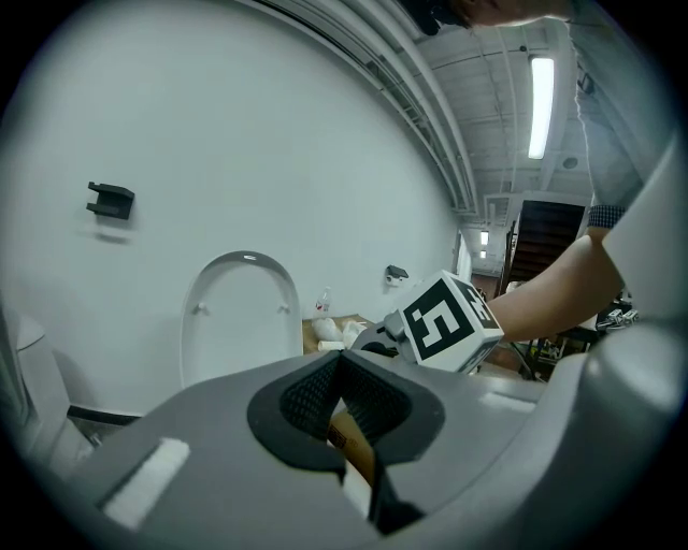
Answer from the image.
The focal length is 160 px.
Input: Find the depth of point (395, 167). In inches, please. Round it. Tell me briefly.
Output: Roughly 48 inches from the viewpoint.
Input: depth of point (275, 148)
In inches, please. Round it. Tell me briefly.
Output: Its depth is about 24 inches.
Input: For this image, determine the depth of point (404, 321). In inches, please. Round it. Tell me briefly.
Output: I'd say 6 inches.
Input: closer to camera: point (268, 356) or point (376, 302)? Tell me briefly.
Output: Point (268, 356) is closest.
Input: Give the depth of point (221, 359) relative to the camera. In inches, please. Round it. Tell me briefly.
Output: About 14 inches.
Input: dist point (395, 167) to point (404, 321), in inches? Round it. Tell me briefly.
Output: Just about 59 inches.
